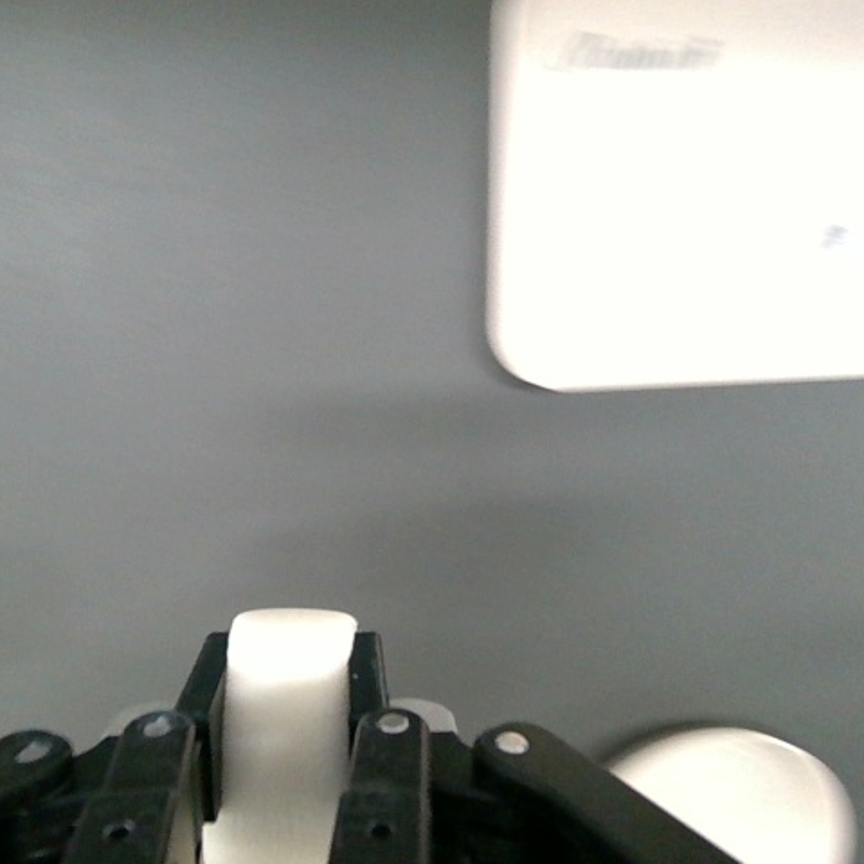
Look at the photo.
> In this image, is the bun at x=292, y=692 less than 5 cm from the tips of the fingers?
Yes.
